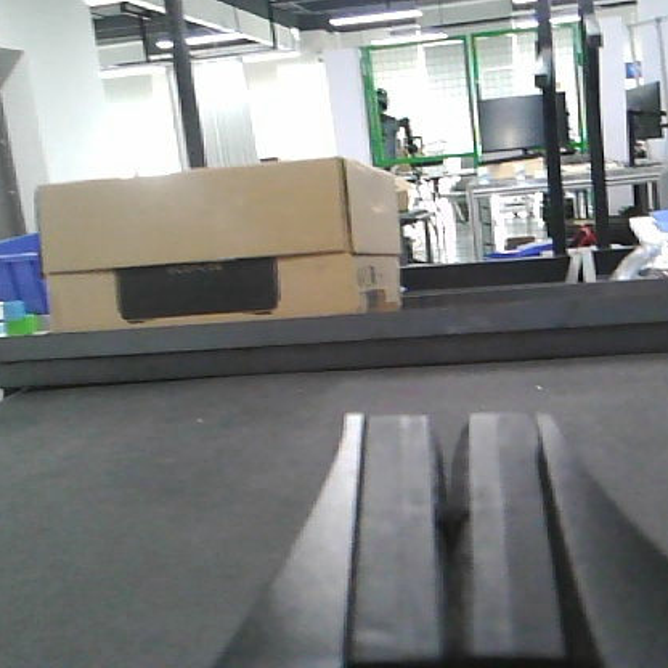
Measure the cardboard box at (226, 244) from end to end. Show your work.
Actual span ≈ 50.5 cm
Edges: (43, 258), (397, 231)
Apparent span = √((397 − 43)² + (258 − 231)²) = 355 px
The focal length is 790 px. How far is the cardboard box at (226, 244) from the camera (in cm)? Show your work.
Distance from the camera = focal length × actual span / apparent span = 790 × 50.5 / 355 = 112.4 cm
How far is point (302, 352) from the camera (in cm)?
107.2
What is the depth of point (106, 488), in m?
0.77
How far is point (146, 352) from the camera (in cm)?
110.9
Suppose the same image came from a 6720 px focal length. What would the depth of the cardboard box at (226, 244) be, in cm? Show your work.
Distance from the camera = focal length × actual span / apparent span = 6720 × 50.5 / 355 = 955.9 cm
